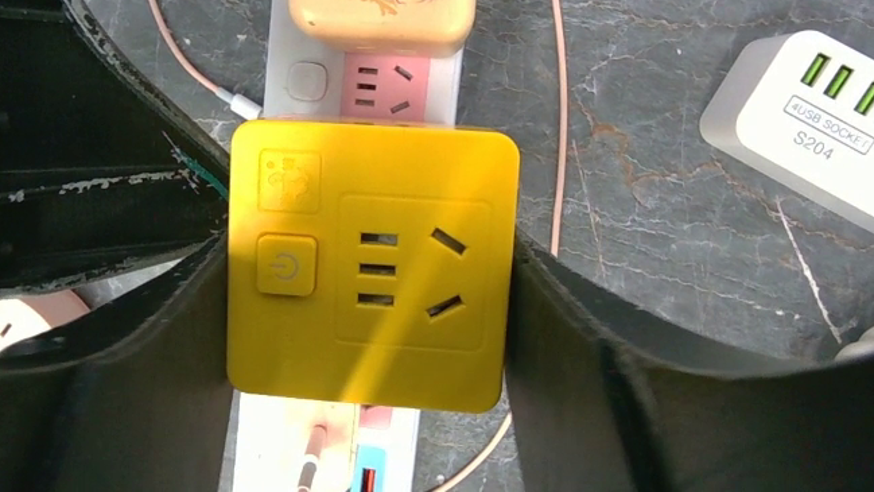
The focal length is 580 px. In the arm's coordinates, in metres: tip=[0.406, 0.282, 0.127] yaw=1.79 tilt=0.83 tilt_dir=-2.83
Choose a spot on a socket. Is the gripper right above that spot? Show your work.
Socket: pixel (818, 115)
Where the gripper would land: (370, 235)
Offset right in the picture ≈ 0.158 m
Offset up in the picture ≈ 0.034 m
Picture right, in the arm's axes = (cos(yaw), sin(yaw)) = (cos(1.79), sin(1.79)) = (-0.217, 0.976)
Picture up, in the arm's axes = (-sin(yaw), cos(yaw)) = (-0.976, -0.217)
Move = offset right × picture right + offset up × picture up = 0.158 × (-0.217, 0.976) + 0.034 × (-0.976, -0.217) = (-0.067, 0.147) m
New position = tip + move = (0.406, 0.282) + (-0.067, 0.147) = (0.339, 0.429) m
Distance to move = √((-0.067)² + 0.147²) = 0.162 m
Lined up (within 0.02 m)? 0.162 ≥ 0.02, so no
